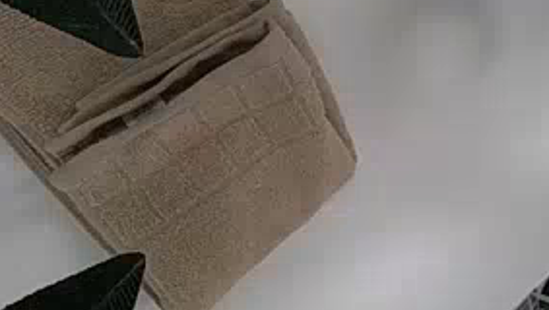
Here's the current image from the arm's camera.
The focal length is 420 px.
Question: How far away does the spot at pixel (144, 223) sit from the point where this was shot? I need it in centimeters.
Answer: Around 27.5 cm.

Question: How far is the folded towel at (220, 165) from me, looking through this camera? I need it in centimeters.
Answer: It's 29.0 cm away.

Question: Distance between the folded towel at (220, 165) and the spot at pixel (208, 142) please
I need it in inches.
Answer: Best guess: 0.7 in.

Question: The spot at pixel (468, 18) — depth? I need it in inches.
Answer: Maybe 16.7 in.

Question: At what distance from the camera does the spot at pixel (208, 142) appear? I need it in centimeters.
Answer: It's 28.5 cm away.

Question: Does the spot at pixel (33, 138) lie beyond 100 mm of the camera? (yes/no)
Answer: Yes.

